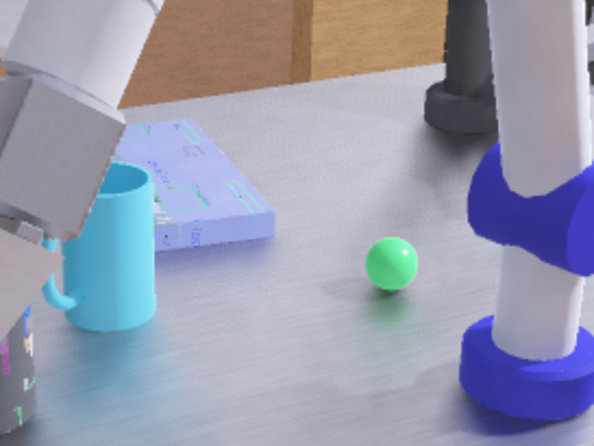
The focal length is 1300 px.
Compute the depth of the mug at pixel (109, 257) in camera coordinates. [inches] 35.3
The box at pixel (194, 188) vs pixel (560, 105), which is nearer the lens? pixel (560, 105)
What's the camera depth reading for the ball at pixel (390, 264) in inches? 38.2
